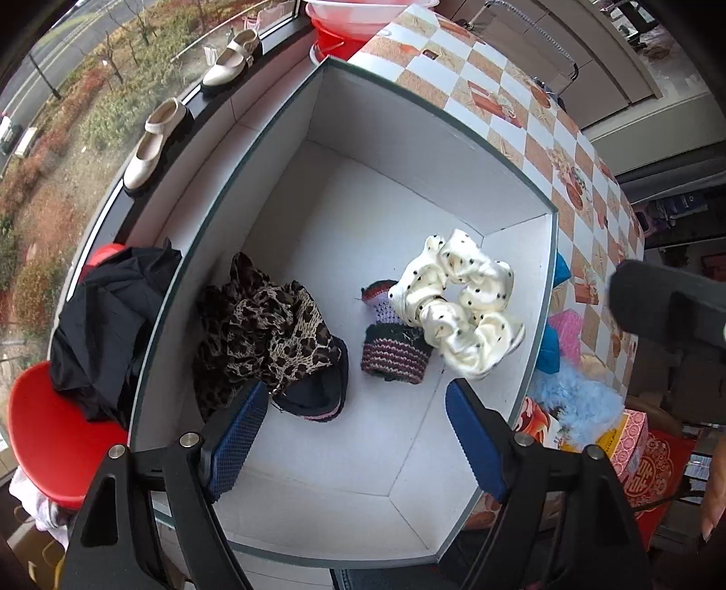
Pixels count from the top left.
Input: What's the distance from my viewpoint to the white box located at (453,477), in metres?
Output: 0.169m
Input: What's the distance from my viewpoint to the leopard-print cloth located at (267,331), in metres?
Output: 0.150m
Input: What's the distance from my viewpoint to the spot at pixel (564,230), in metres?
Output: 0.310m
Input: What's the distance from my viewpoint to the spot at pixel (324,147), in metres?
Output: 0.216m
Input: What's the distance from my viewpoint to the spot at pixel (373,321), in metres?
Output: 0.225m
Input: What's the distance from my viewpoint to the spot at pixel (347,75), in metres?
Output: 0.130m
